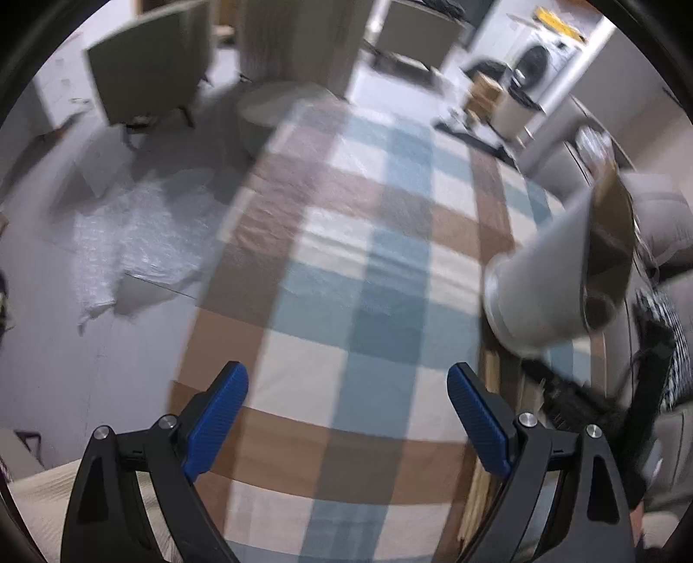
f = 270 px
Operator: Pixel (515, 194): more than 60 cm from the lens or not? Write 1 for yes and 0 for no.
Robot: 0
Operator: Pixel (554, 207): more than 20 cm from the lens or not? Write 1 for yes and 0 for no.
Robot: 1
Operator: Pixel (244, 149): more than 30 cm from the lens or not? Write 1 for yes and 0 for no.
Robot: 1
Operator: Pixel (338, 343): more than 16 cm from the lens or not? Write 1 for yes and 0 for no.
Robot: 1
Operator: Pixel (261, 200): more than 50 cm from the lens or not? Write 1 for yes and 0 for no.
Robot: 0
Operator: Pixel (306, 521): more than 30 cm from the lens or not? Write 1 for yes and 0 for no.
Robot: 0
Operator: Where along the depth axis is pixel (456, 490), counting from the camera? [cm]
Robot: 18.1 cm
